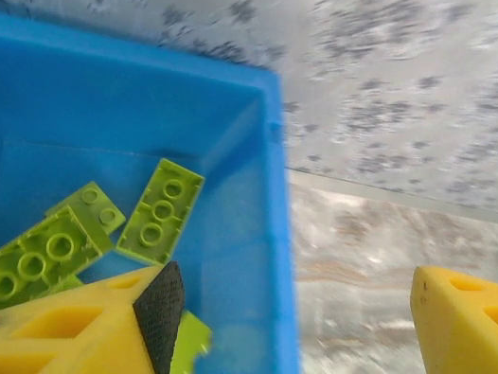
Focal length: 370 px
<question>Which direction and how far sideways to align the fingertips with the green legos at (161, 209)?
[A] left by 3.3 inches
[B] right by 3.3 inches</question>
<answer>A</answer>
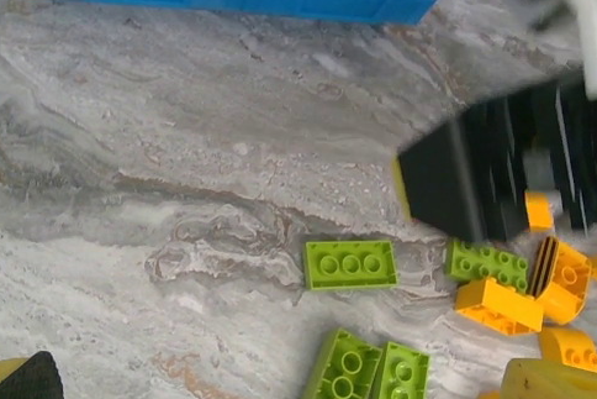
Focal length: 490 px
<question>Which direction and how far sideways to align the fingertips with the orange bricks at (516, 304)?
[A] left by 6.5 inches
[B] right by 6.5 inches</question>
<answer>B</answer>
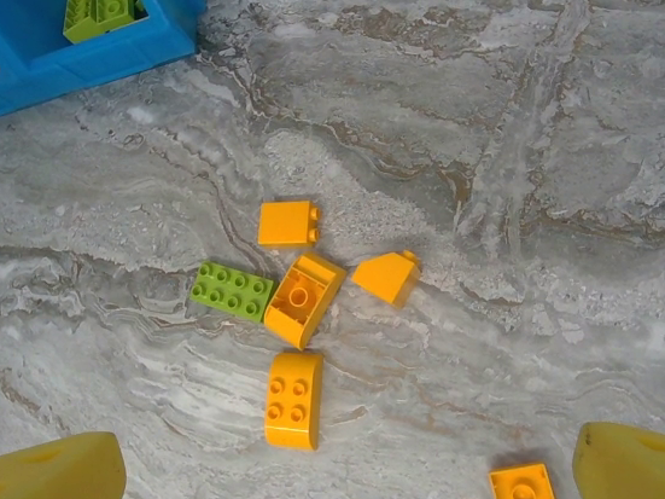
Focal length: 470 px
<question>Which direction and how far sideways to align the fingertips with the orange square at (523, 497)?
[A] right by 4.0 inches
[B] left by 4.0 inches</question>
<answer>A</answer>
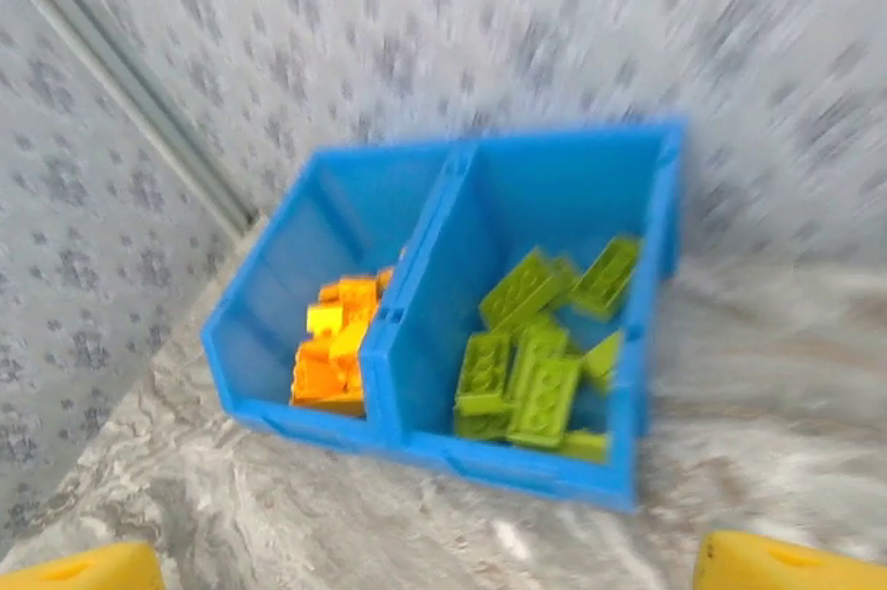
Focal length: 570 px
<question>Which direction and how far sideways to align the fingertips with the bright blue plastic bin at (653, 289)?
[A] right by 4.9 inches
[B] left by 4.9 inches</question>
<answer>A</answer>
